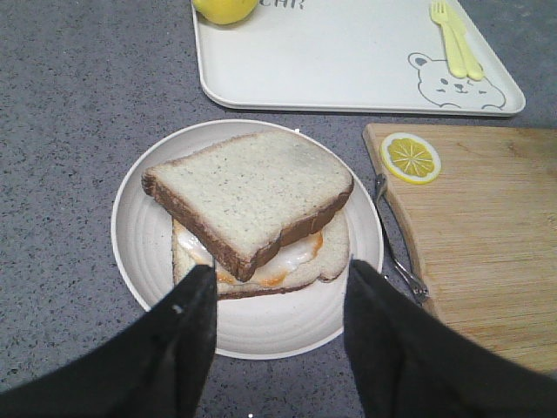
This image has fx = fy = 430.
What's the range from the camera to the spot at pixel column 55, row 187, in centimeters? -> 32.5 centimeters
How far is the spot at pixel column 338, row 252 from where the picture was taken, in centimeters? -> 32.6 centimeters
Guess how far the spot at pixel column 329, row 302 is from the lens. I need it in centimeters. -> 31.6 centimeters
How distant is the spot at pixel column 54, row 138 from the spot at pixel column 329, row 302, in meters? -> 0.254 meters
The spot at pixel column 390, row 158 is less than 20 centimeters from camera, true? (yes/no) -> no
